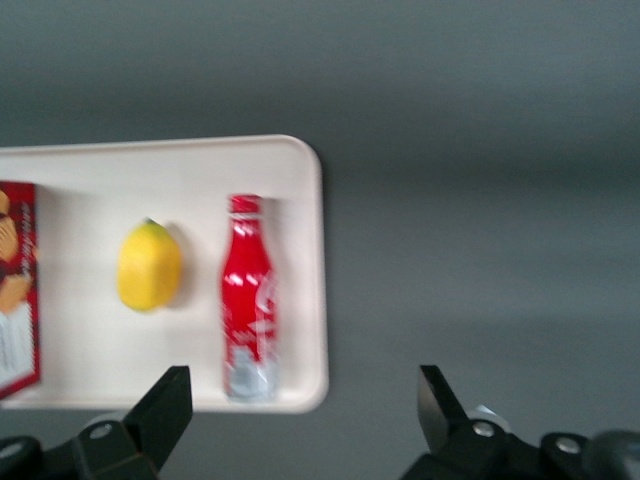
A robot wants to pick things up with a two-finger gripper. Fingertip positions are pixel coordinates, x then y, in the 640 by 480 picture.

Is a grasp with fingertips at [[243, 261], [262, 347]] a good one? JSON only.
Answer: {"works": false, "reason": "too_narrow"}

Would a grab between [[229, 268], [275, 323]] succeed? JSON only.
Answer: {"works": false, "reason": "too_narrow"}

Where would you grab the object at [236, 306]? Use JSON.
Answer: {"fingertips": [[217, 295], [288, 296]]}

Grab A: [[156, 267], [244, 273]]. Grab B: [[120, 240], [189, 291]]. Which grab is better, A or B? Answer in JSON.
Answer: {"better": "B", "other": "finger_hits_object"}

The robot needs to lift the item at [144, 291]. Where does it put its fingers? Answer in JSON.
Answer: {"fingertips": [[111, 264], [197, 272]]}

